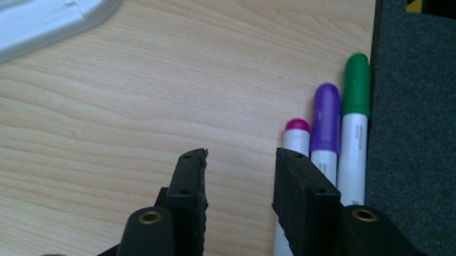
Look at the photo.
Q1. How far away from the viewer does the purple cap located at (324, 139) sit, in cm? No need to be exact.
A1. 16 centimetres

